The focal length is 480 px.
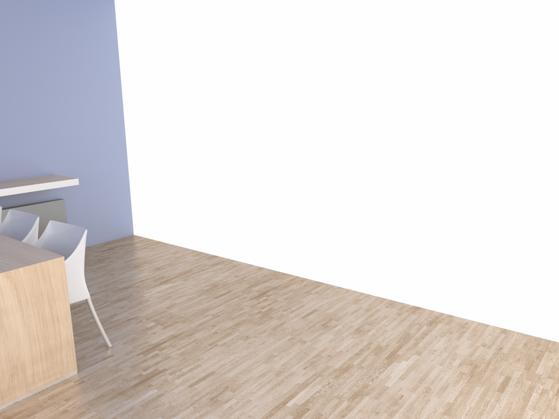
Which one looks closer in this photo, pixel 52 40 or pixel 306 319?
pixel 306 319

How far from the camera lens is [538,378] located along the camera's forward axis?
2707mm

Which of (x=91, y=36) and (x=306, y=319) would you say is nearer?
(x=306, y=319)

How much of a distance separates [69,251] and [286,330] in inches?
60.2

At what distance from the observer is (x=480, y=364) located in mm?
2859

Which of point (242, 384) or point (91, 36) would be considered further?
point (91, 36)

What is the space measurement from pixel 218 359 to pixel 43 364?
3.19 ft

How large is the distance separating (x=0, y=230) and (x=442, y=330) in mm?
3221

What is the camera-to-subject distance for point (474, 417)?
2386 millimetres

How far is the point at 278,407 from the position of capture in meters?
2.49

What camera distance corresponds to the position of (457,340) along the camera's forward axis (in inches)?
124

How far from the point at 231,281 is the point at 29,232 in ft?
5.48

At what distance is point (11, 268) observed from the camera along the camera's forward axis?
8.18ft

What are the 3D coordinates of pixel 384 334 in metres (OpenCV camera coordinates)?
(0.71, 0.84, 3.25)

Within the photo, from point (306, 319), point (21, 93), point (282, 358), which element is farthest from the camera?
point (21, 93)

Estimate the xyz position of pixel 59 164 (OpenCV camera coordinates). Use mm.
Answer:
(-2271, -464, 4992)

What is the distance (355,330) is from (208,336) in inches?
39.3

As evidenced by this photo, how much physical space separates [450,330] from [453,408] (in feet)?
2.93

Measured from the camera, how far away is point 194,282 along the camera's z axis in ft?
13.9

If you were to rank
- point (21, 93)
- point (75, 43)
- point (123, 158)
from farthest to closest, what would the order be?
point (123, 158) > point (75, 43) > point (21, 93)

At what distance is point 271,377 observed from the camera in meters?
2.76

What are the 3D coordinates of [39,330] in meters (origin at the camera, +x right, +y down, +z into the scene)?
(-1.30, 0.66, 2.61)

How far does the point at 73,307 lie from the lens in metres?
3.75
